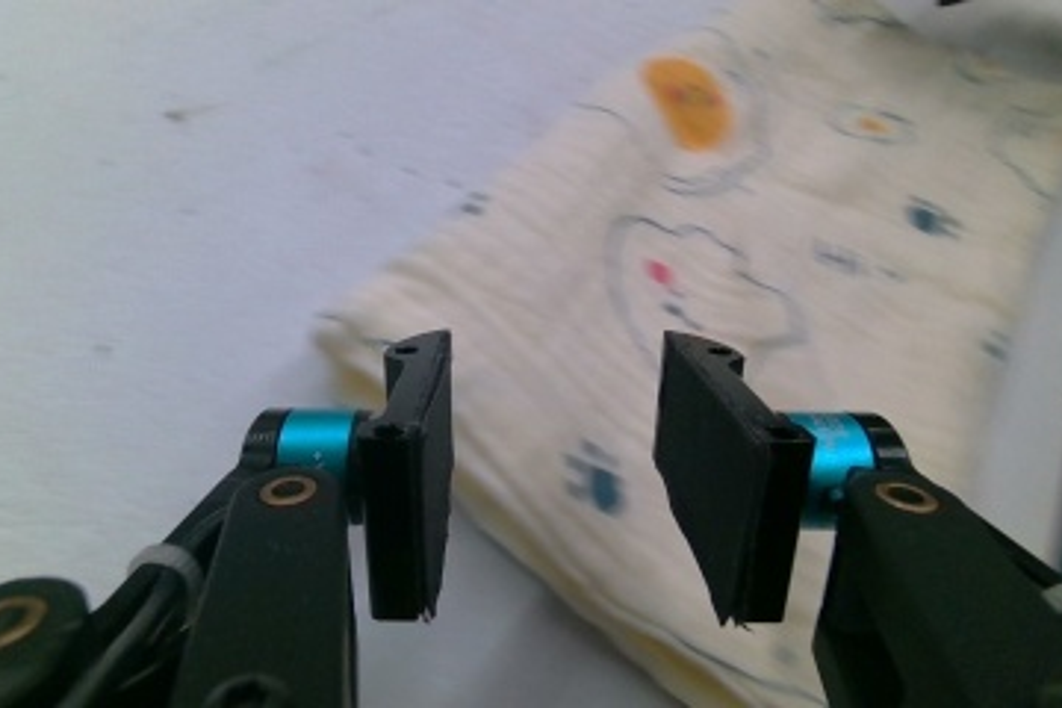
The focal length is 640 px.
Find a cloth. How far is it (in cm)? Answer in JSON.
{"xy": [780, 199], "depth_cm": 21.2}
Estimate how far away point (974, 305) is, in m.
0.195
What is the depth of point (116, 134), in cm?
18.8
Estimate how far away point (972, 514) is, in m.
0.065
